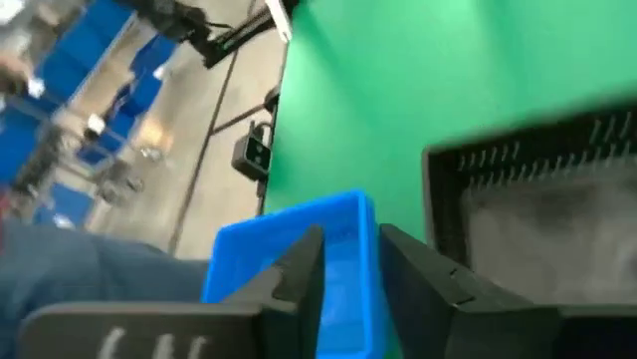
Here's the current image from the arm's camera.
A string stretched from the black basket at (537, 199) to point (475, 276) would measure 0.20 metres.
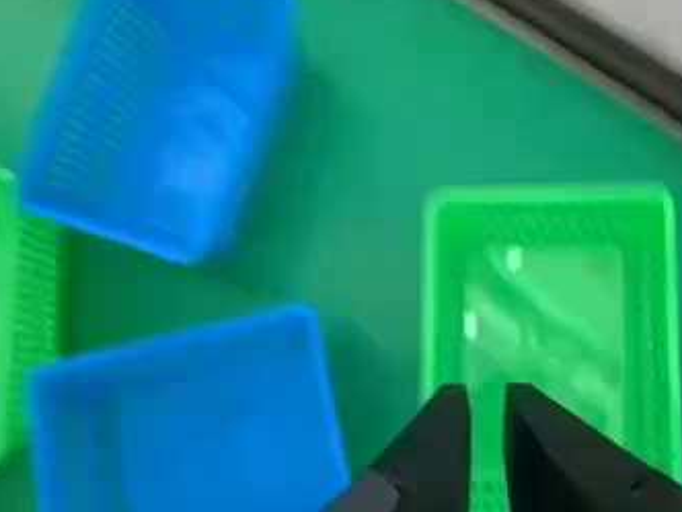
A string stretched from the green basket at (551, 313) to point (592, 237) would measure 0.05 metres.
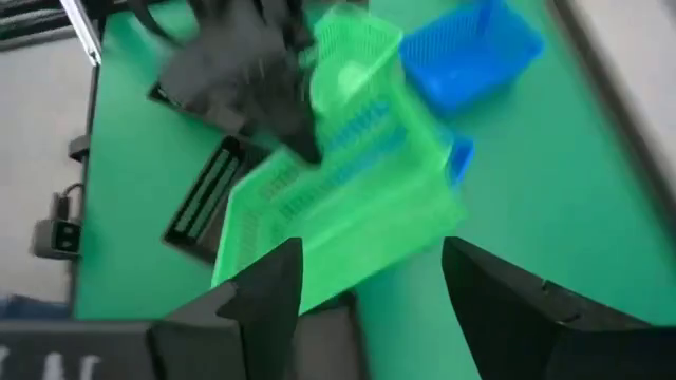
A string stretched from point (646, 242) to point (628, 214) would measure 0.03 metres.
